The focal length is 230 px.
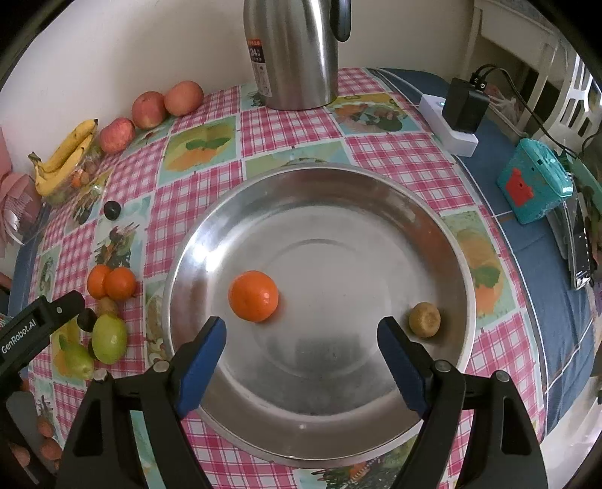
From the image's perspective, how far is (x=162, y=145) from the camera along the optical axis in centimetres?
28.6

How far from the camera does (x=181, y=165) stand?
25.8cm

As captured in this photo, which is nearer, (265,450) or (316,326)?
(265,450)

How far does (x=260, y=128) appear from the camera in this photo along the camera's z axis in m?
0.27

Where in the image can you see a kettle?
[294, 53]

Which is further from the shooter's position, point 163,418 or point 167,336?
point 167,336

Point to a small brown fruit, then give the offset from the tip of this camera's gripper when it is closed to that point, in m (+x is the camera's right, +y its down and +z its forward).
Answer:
(424, 319), offset (0.089, 0.007, 0.016)

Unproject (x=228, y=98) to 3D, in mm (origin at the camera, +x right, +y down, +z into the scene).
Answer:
(-129, -288, 327)

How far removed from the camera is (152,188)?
0.25 m

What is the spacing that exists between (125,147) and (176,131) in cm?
14.0

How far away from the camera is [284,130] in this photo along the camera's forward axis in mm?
262

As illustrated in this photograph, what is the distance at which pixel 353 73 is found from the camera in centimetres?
33.2

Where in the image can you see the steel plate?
(444, 241)

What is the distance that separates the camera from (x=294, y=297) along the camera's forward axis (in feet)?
0.59

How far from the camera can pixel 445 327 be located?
0.14 metres

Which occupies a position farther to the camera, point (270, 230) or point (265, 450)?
point (270, 230)

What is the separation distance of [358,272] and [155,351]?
0.646ft

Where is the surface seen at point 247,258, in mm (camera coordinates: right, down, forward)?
(-46, 0, 196)

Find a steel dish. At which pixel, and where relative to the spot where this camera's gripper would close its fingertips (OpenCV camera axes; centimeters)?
(429, 214), offset (10.3, -7.2, 3.3)

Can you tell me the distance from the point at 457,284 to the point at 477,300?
49 millimetres

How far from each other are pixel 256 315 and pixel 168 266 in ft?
0.38
